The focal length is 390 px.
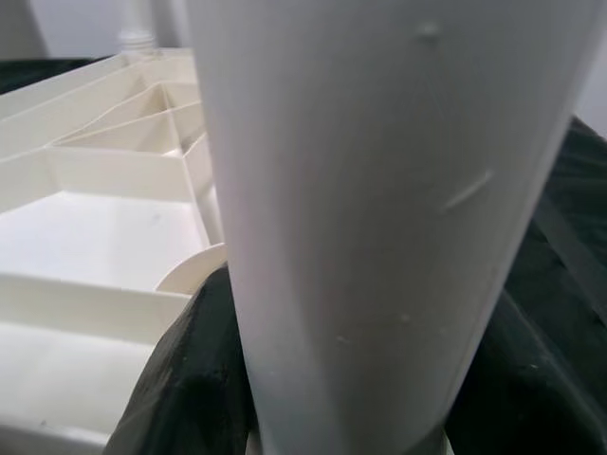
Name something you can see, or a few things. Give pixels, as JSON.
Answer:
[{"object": "leg", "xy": [380, 190]}]

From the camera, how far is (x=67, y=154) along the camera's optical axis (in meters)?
0.260

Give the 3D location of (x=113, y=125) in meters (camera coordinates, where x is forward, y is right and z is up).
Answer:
(0.322, -0.161, 0.083)

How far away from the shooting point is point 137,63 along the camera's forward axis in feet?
1.523

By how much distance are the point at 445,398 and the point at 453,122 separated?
1.64 inches

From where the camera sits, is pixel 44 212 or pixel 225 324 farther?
pixel 44 212

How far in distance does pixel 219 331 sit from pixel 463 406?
4.0cm

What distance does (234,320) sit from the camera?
63 millimetres

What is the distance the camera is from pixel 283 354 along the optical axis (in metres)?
0.054

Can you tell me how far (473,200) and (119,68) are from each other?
19.81 inches

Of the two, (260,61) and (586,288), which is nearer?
(260,61)

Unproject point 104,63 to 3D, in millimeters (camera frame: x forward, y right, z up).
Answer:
(439, -230, 186)

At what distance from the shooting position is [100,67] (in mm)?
431

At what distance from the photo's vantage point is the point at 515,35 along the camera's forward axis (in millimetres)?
39

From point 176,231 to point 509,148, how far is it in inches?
8.09

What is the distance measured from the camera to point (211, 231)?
218mm

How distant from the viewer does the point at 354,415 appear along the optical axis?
2.18 inches

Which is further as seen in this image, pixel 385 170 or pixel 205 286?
pixel 205 286
